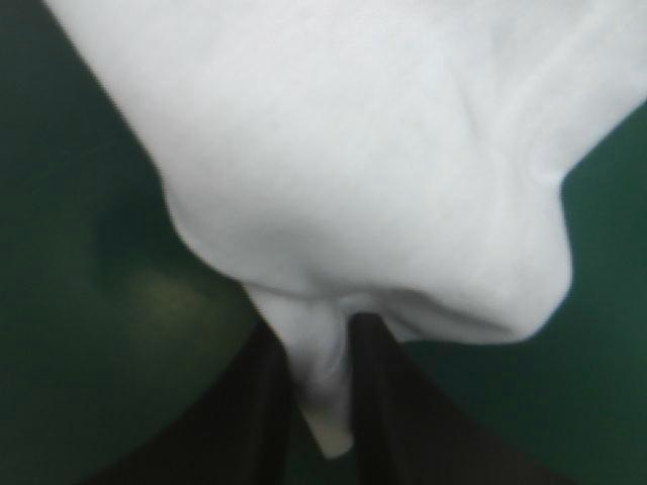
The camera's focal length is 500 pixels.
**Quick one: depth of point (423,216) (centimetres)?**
10.7 centimetres

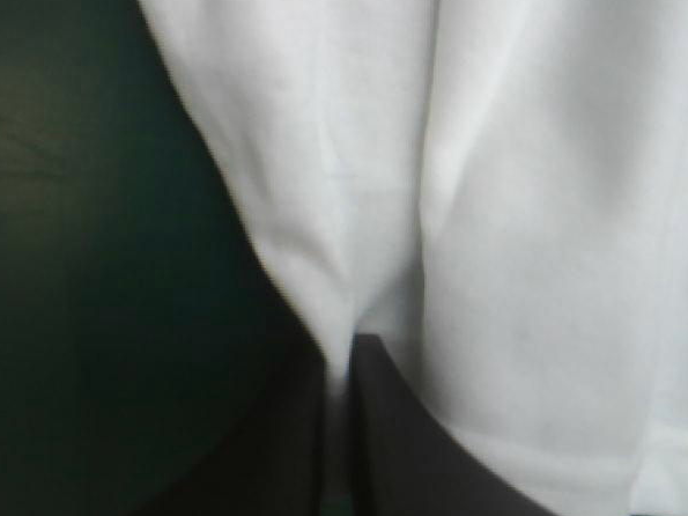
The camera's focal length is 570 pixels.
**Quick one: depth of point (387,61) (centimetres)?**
10.1 centimetres

